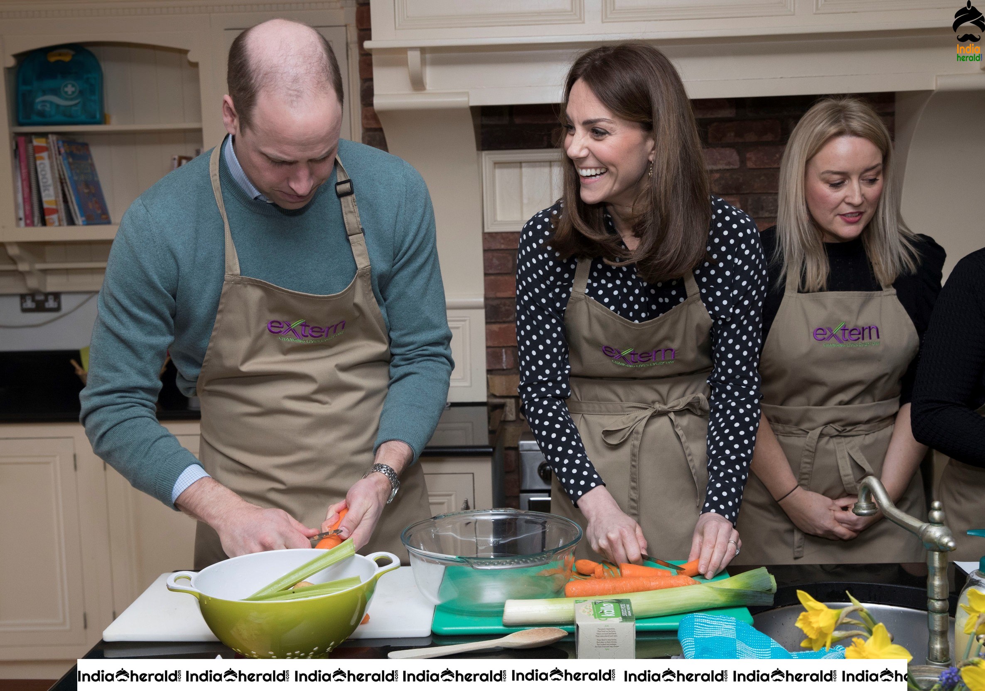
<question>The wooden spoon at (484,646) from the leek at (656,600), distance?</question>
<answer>0.28 m.</answer>
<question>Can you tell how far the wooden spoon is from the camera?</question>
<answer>1.79 m.</answer>
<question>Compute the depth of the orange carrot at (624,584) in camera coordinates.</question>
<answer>1.97 m.</answer>
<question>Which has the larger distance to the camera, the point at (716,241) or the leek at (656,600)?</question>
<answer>The point at (716,241).</answer>
